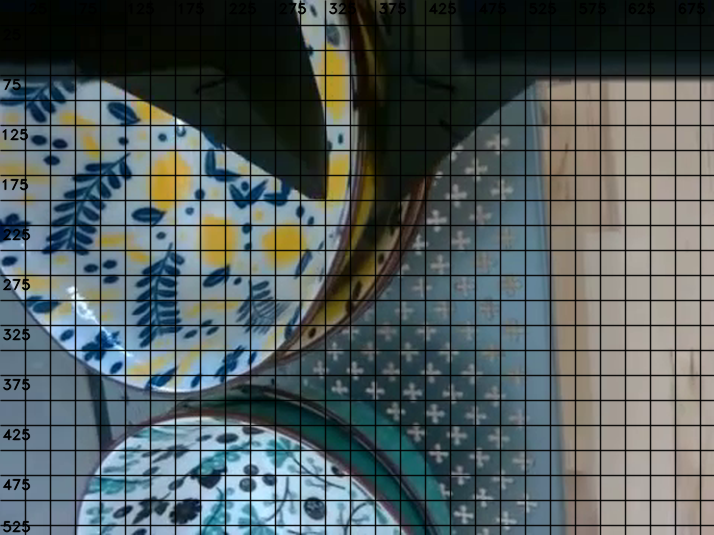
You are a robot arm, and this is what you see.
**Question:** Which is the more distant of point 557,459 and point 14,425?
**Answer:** point 14,425

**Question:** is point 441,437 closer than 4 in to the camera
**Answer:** no

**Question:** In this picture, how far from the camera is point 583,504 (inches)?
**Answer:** 11.6 in

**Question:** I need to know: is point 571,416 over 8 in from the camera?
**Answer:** yes

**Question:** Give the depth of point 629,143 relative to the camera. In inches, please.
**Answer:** 10.1 in

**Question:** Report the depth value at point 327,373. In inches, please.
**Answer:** 7.9 in

